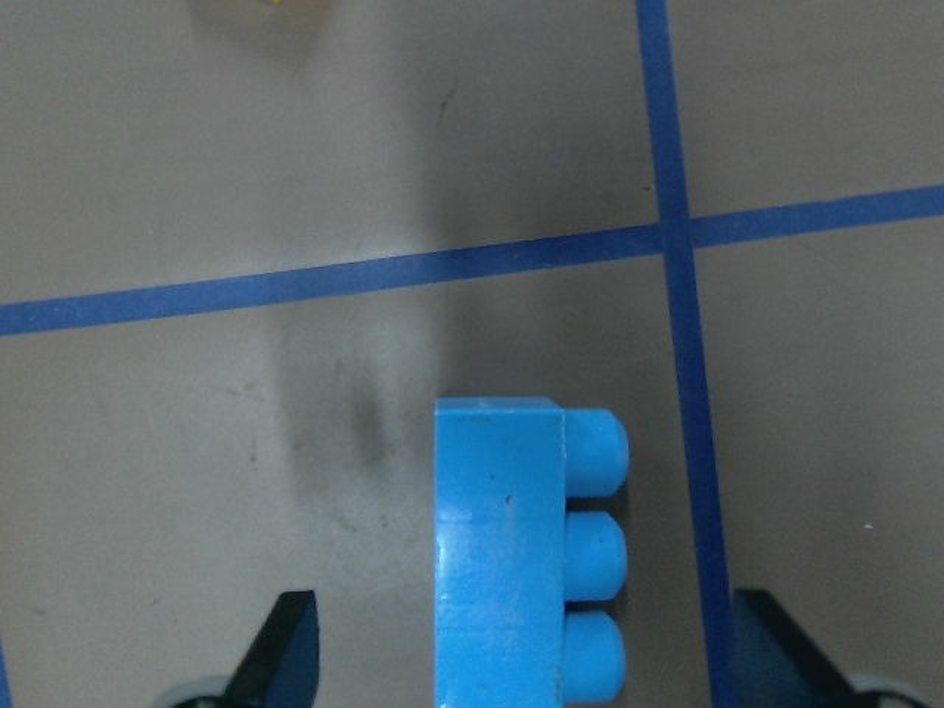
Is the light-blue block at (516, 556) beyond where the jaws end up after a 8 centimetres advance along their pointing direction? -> No.
